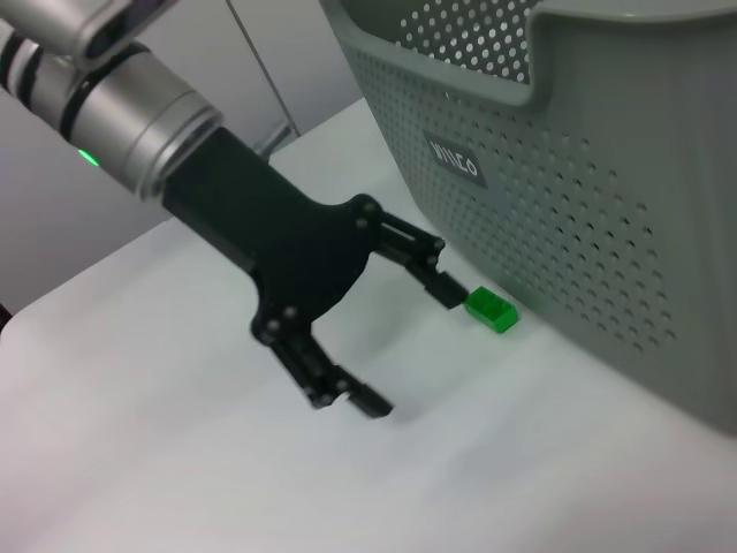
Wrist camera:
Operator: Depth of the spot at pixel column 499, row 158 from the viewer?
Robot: About 29.5 centimeters
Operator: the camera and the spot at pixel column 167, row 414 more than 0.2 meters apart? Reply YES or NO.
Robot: YES
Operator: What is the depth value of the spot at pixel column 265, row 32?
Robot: About 74.3 centimeters
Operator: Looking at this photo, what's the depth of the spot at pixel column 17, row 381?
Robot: About 57.8 centimeters
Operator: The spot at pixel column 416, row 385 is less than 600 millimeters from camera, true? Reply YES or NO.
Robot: YES
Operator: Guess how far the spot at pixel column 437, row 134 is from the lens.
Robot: About 34.3 centimeters
